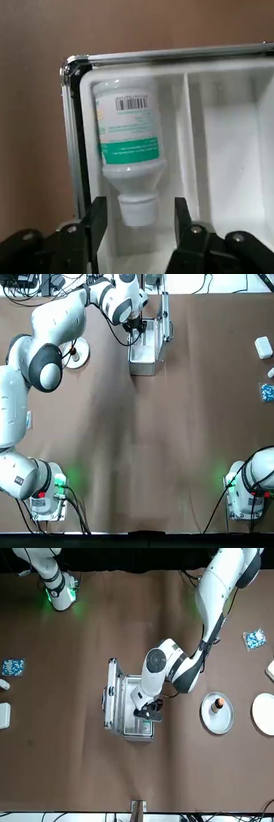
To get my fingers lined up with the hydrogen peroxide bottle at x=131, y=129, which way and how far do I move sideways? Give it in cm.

0.6 cm to the left.

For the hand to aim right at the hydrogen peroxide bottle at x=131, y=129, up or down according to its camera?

Up.

